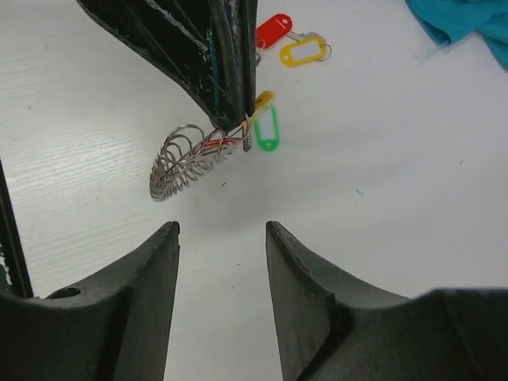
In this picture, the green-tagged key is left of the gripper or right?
right
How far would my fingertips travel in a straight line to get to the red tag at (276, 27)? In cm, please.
26.2
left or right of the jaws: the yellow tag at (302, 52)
right
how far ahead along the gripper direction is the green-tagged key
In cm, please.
16.3
